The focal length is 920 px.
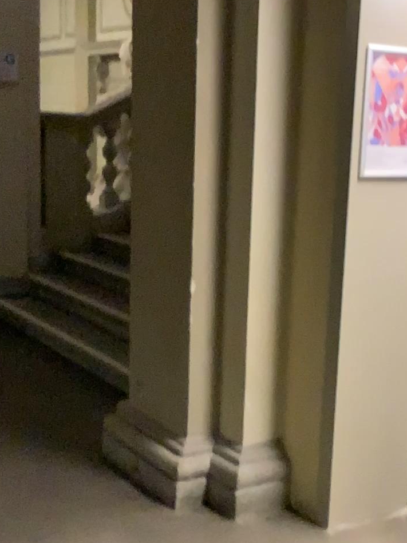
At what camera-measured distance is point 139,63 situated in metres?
3.64

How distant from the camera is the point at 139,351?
3876 millimetres

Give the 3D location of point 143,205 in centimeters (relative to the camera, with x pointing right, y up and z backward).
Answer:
(-23, 26, -373)

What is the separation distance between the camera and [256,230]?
3.45 m

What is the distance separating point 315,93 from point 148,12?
736mm

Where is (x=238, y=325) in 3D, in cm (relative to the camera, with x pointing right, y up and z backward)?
(14, -21, -353)

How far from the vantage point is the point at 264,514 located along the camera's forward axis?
350 cm

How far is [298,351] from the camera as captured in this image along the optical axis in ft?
11.5

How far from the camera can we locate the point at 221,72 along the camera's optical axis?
11.4 feet

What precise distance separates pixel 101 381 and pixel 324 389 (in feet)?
6.32

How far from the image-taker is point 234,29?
3421 millimetres

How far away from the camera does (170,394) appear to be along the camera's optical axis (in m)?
3.72

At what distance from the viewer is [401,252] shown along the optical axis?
11.1 feet

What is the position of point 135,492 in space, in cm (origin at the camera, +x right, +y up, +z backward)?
(-28, -90, -373)
